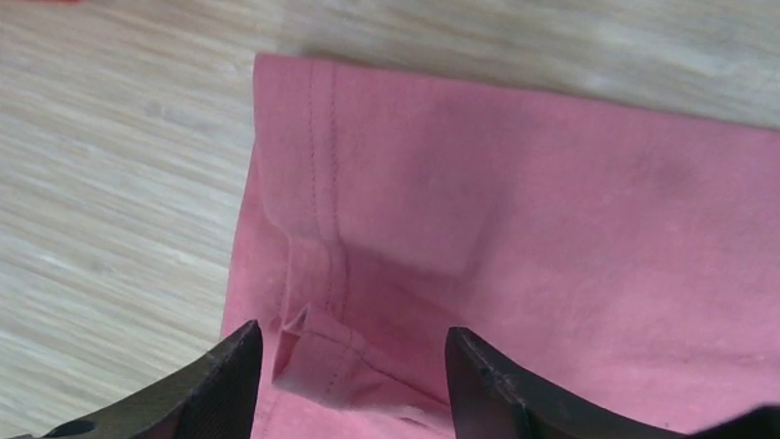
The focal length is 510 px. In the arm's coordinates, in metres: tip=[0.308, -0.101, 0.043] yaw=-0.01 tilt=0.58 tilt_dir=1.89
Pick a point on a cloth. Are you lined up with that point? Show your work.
Cloth: at (597, 235)
Spot straight below the gripper: (373, 304)
Error right in the image ≈ 0.070 m
Error up in the image ≈ 0.028 m
Image right, in the arm's axes = (cos(yaw), sin(yaw)) = (cos(-0.01), sin(-0.01)) = (1.000, -0.010)
Image up, in the arm's axes = (-sin(yaw), cos(yaw)) = (0.010, 1.000)
Move = error right * image right + error up * image up = 0.070 * (1.000, -0.010) + 0.028 * (0.010, 1.000) = (0.070, 0.027) m
Goal = tip + move = (0.308, -0.101) + (0.070, 0.027) = (0.378, -0.074) m
Length of the move = sqrt(0.070^2 + 0.027^2) = 0.075 m
Lined up (within 0.02 m)? 0.075 >= 0.02, so no
